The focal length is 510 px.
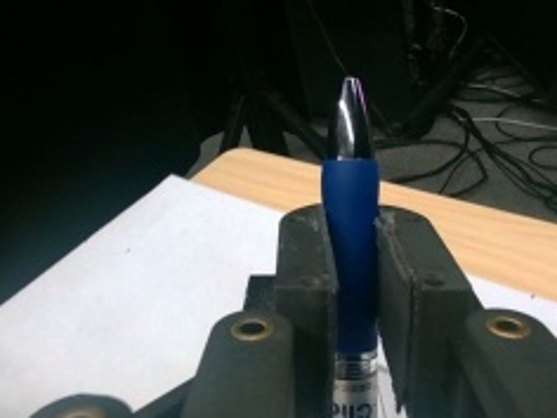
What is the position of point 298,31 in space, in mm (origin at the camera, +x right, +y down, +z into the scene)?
(60, -506, 1476)

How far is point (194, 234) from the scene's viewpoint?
1.603ft

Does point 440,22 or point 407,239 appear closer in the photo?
point 407,239

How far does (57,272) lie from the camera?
49.7cm

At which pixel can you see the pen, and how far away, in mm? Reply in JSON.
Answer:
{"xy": [350, 244], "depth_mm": 102}

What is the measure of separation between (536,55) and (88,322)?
146.7 cm

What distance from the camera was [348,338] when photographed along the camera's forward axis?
104mm

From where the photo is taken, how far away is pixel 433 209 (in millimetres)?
460

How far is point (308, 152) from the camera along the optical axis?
1724 mm

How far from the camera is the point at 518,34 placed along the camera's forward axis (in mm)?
1572

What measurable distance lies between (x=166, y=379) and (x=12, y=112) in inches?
24.27

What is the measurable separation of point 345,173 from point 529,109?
1766 mm

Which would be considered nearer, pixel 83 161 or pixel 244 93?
pixel 83 161

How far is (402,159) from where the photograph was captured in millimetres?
1610

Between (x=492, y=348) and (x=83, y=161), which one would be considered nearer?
(x=492, y=348)

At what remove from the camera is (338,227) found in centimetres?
10.2

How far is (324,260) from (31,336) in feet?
1.38

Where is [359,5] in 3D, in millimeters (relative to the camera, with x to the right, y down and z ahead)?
(233, -576, 1453)
